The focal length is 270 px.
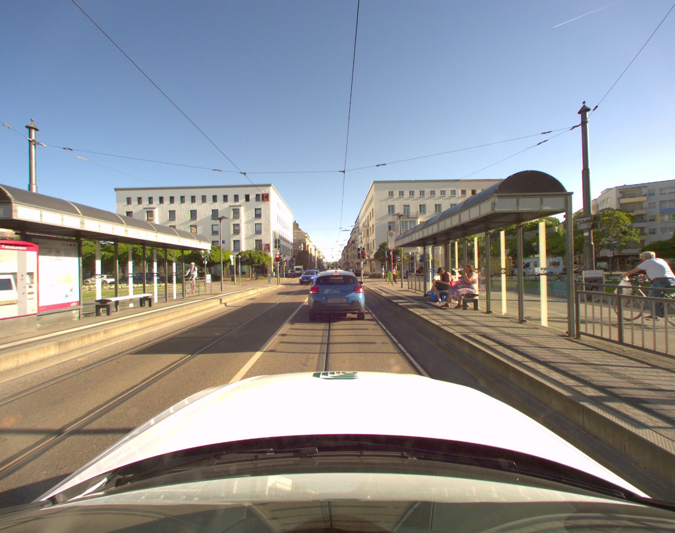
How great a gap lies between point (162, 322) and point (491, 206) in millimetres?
8515

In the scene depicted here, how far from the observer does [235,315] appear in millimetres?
9276

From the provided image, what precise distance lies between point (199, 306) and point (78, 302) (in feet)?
11.1

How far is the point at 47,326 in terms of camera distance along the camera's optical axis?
21.3ft

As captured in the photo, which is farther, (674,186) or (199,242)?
(674,186)

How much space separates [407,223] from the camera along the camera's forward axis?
2054 inches

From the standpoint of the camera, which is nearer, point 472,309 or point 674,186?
point 472,309

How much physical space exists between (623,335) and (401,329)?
404cm

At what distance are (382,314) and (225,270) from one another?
49151 millimetres

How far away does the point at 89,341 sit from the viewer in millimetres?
5409

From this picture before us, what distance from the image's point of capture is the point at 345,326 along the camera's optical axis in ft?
24.0

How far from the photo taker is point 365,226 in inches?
2715

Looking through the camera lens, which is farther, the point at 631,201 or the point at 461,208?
the point at 631,201

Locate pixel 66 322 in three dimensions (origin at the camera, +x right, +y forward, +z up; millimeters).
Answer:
(-7044, 6931, -1423)

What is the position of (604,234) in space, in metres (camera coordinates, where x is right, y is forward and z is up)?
(55.56, 58.43, 6.67)

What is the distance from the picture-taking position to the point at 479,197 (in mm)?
5494

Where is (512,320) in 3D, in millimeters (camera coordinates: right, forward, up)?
(4020, 6393, -1232)

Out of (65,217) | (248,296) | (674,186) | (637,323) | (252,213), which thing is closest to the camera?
(65,217)

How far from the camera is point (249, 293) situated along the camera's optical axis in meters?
16.0

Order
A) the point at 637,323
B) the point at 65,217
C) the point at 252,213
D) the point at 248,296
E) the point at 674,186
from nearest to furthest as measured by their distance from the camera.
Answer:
1. the point at 65,217
2. the point at 637,323
3. the point at 248,296
4. the point at 252,213
5. the point at 674,186

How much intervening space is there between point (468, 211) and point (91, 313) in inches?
448

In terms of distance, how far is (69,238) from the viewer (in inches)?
287

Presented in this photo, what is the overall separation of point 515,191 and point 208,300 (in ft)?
35.7
